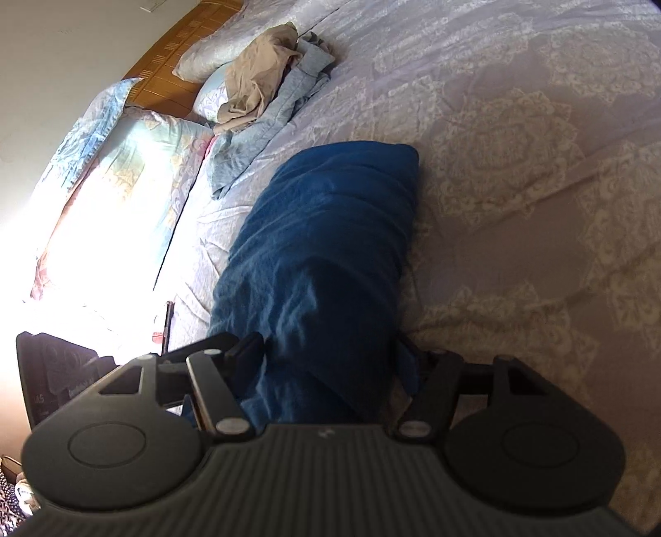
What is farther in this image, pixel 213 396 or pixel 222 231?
pixel 222 231

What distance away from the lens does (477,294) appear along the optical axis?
12.8cm

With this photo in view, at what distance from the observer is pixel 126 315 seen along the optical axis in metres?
0.65

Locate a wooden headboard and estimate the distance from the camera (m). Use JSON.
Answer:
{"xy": [173, 57], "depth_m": 0.998}

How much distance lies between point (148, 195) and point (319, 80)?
1.727ft

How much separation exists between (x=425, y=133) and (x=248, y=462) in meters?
0.21

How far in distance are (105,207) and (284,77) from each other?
559mm

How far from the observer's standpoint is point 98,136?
0.58 metres

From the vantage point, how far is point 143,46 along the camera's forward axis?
0.97 m

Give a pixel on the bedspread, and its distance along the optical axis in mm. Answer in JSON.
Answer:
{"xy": [516, 165], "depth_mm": 134}

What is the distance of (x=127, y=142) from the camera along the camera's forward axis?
66.2 cm

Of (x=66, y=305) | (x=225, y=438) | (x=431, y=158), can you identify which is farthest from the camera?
(x=66, y=305)

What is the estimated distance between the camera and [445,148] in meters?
0.18

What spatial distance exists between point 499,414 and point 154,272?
29.44 inches

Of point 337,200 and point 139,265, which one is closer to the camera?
point 337,200

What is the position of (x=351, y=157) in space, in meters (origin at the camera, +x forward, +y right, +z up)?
(0.164, 0.015, 0.060)

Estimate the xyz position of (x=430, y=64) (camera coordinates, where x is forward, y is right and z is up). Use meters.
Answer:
(0.224, 0.096, 0.182)

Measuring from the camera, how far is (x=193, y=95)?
1028mm

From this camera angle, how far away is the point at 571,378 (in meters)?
0.08
